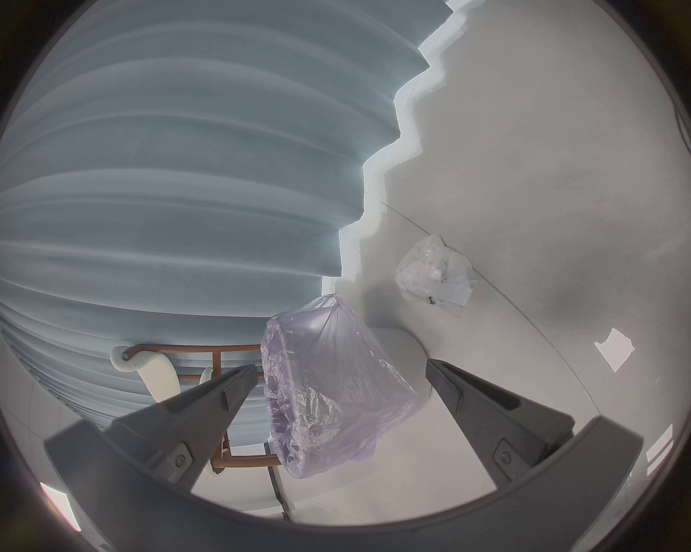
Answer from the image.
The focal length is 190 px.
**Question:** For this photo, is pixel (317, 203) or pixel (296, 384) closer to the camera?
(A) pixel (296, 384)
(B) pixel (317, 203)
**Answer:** A

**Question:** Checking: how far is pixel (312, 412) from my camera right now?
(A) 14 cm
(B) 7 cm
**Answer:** A

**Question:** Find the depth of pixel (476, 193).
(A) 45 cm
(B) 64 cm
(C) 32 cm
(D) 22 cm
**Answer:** D

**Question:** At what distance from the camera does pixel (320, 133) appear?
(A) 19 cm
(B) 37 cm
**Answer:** B

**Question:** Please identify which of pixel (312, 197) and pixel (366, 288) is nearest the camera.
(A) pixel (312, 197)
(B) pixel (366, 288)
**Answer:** A

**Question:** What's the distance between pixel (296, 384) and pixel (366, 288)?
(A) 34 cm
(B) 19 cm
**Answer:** A

